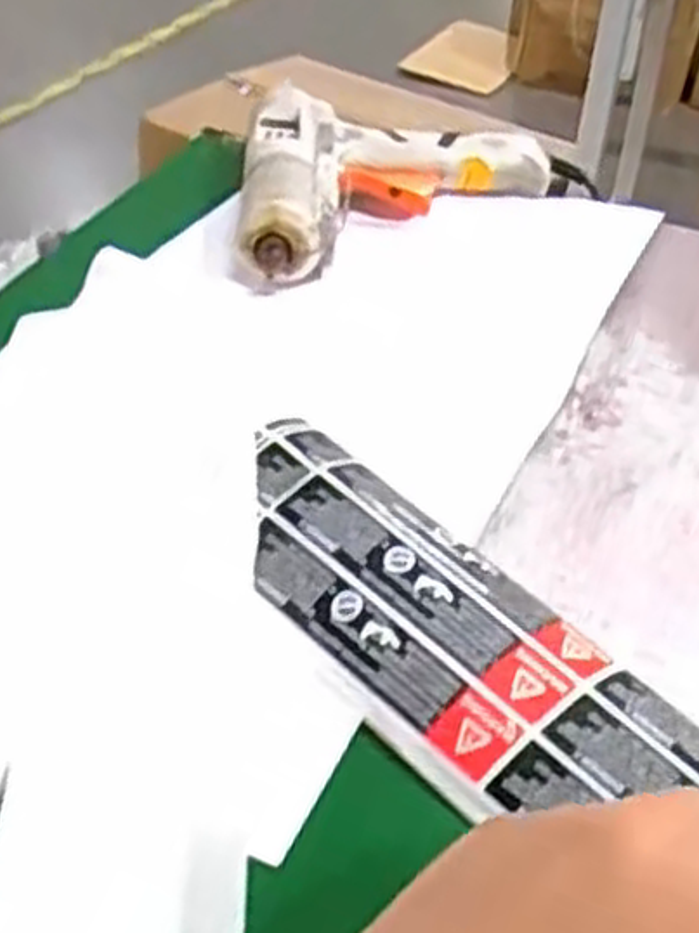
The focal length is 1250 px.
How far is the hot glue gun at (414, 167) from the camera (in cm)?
66.7
